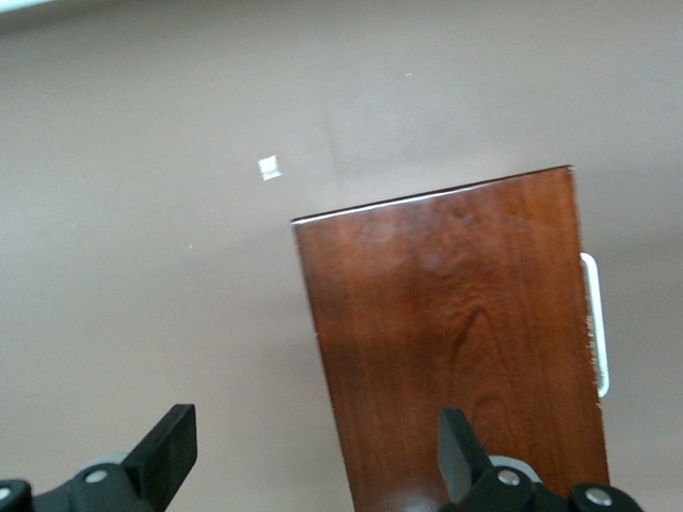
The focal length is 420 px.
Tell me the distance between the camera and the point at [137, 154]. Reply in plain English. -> Looks like 59.5 centimetres.
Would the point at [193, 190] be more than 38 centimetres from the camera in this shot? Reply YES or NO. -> YES
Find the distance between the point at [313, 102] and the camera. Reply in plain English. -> The point at [313, 102] sits about 56.8 centimetres away.
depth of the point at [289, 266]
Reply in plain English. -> The depth is 60.5 centimetres.
